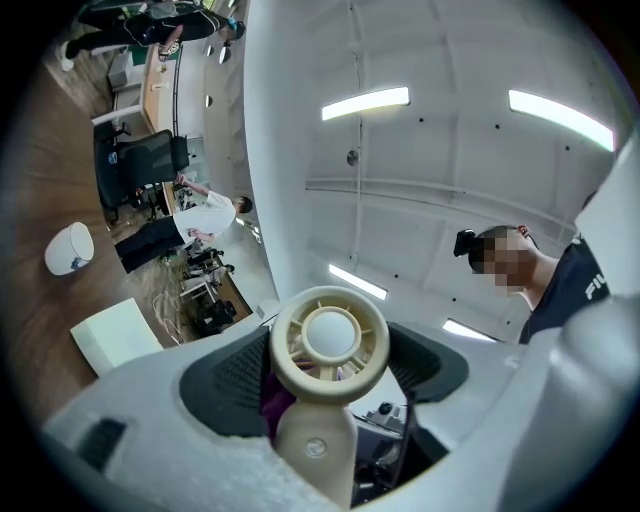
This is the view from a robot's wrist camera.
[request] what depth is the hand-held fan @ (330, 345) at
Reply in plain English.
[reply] Close to 6.8 cm.
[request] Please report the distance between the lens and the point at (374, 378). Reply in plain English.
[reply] Roughly 6.0 cm.
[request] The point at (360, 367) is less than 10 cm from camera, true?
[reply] Yes
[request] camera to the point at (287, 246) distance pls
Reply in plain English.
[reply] Around 360.4 cm.
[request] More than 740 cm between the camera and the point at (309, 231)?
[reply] No
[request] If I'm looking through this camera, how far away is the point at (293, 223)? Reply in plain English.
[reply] Somewhere near 352.8 cm.
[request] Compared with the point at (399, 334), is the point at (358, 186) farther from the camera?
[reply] Yes
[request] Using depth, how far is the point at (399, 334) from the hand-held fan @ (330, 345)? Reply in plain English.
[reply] ~3.7 cm
